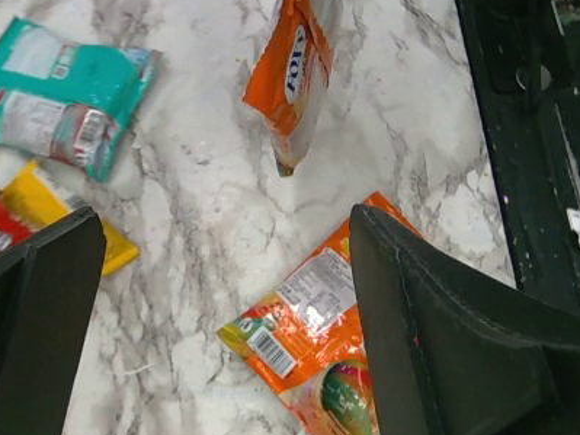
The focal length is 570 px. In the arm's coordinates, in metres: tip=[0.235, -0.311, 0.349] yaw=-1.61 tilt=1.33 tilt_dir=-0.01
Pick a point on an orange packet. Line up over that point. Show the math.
Orange packet: at (300, 336)
Where the gripper would land: (288, 350)
Offset right in the image ≈ 0.008 m
Offset up in the image ≈ 0.008 m
Image right, in the arm's axes = (cos(yaw), sin(yaw)) = (cos(-1.61), sin(-1.61)) = (-0.039, -0.999)
Image up, in the arm's axes = (-sin(yaw), cos(yaw)) = (0.999, -0.039)
Move = offset right × image right + offset up × image up = 0.008 × (-0.039, -0.999) + 0.008 × (0.999, -0.039) = (0.008, -0.008) m
New position = tip + move = (0.235, -0.311) + (0.008, -0.008) = (0.243, -0.319) m
Length of the move = √(0.008² + (-0.008)²) = 0.011 m
Lined up before the move (within 0.02 m)? 0.011 < 0.02, so yes
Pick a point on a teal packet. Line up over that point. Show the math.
Teal packet: at (48, 96)
Where the gripper would land: (288, 350)
Offset right in the image ≈ -0.207 m
Offset up in the image ≈ 0.216 m
Image right, in the arm's axes = (cos(yaw), sin(yaw)) = (cos(-1.61), sin(-1.61)) = (-0.039, -0.999)
Image up, in the arm's axes = (-sin(yaw), cos(yaw)) = (0.999, -0.039)
Move = offset right × image right + offset up × image up = -0.207 × (-0.039, -0.999) + 0.216 × (0.999, -0.039) = (0.224, 0.198) m
New position = tip + move = (0.235, -0.311) + (0.224, 0.198) = (0.459, -0.113) m
Length of the move = √(0.224² + 0.198²) = 0.299 m
Lined up before the move (within 0.02 m)? 0.299 ≥ 0.02, so no
